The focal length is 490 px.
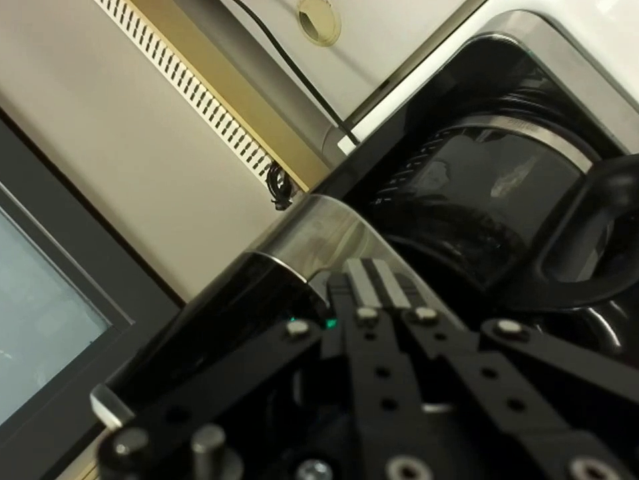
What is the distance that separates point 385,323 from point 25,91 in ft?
1.881

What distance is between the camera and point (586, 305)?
226mm

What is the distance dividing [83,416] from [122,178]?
0.269m

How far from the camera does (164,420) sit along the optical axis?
87 mm

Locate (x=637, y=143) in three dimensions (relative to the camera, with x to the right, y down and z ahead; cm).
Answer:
(19.6, -6.0, 32.0)

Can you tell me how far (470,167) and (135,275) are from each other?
0.390 meters

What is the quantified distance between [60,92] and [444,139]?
0.456m

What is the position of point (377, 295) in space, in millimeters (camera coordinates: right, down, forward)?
(17, 16, 147)

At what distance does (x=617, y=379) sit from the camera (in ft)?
0.359

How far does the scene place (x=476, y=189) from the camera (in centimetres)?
30.4

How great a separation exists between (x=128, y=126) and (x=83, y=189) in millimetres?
100

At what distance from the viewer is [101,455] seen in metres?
0.077

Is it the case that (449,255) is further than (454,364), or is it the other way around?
(449,255)

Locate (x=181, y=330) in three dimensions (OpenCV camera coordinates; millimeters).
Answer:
(-57, 37, 197)

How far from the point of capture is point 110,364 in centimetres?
51.8

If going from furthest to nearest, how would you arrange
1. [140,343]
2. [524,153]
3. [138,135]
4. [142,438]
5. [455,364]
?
[138,135], [140,343], [524,153], [455,364], [142,438]

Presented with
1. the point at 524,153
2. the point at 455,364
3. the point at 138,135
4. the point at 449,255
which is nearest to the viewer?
the point at 455,364

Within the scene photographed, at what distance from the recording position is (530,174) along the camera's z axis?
0.996ft

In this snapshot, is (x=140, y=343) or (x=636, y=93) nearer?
(x=636, y=93)

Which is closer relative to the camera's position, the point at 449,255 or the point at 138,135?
the point at 449,255

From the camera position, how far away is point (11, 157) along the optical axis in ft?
1.680

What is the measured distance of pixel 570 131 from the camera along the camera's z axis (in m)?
0.319

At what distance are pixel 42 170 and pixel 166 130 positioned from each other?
0.514 ft
